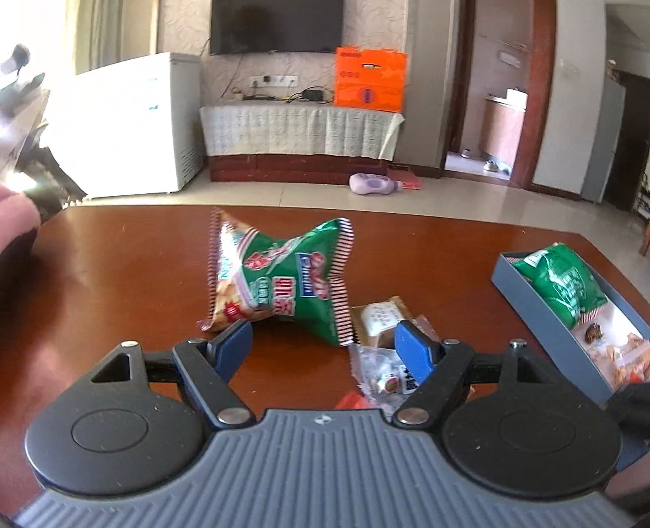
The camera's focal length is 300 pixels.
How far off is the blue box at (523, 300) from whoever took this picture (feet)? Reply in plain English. The blue box at (523, 300) appears at a camera distance of 0.9 ft.
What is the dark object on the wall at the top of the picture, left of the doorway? a television
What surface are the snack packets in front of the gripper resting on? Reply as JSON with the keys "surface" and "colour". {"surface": "table", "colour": "reddish brown"}
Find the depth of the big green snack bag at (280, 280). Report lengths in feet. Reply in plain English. The z-distance from the camera to the big green snack bag at (280, 280) is 0.8 ft.
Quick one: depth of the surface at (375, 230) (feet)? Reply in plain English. As far as I can tell, the surface at (375, 230) is 1.5 ft from the camera.
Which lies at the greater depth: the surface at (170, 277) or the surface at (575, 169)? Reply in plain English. Looking at the surface at (170, 277) and the surface at (575, 169), the one further back is the surface at (575, 169).
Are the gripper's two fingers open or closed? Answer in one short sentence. The gripper is open.
